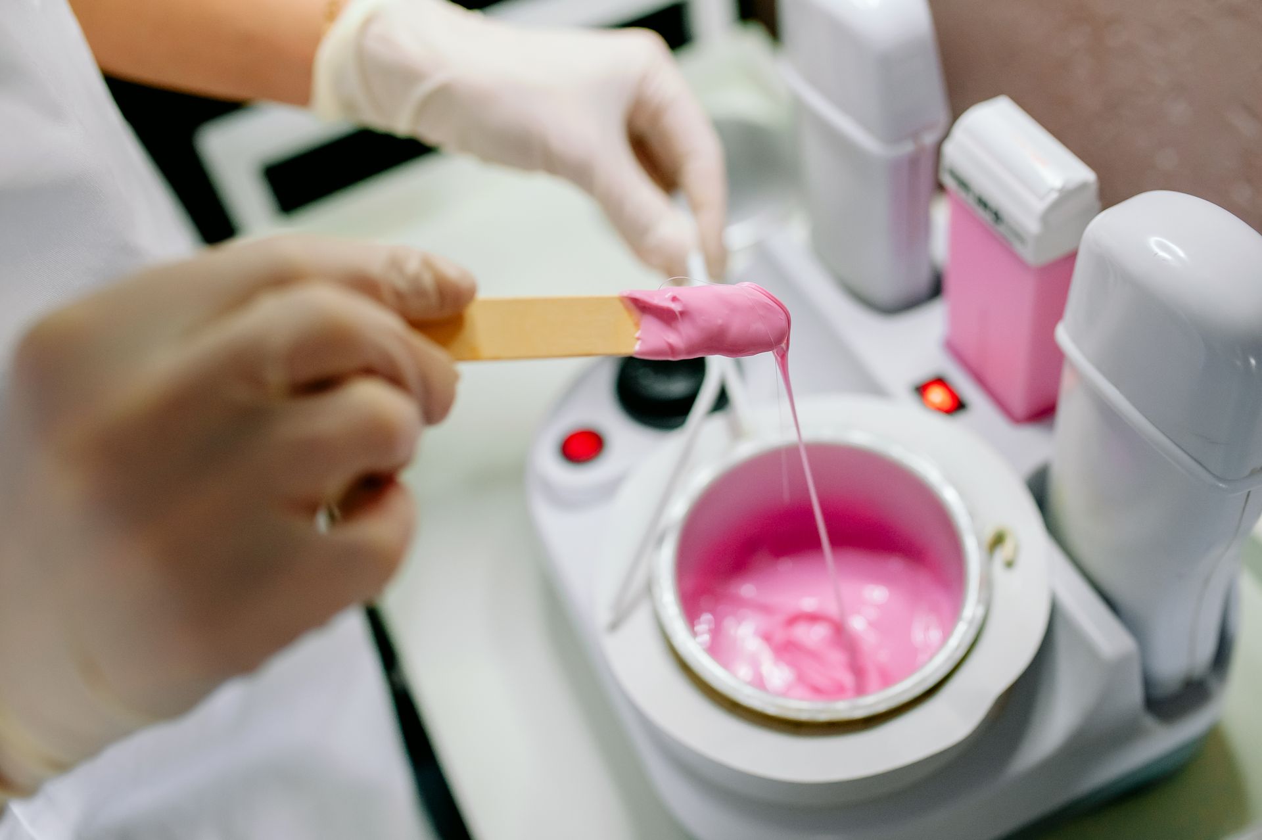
[request] I'd like the distance from the camera to the metal wax pot at x=850, y=511.
A. 5 in
B. 3 in
C. 20 in
D. 10 in
[reply] C
[request] In this picture, how far from the camera is the wooden spatula stick at x=536, y=328?
A. 33 in
B. 15 in
C. 71 in
[reply] B
[request] What is the true 3D distance from the black dial at x=662, y=390 to the white cartridge cap at x=1020, y=179?
A. 6 in
B. 4 in
[reply] A
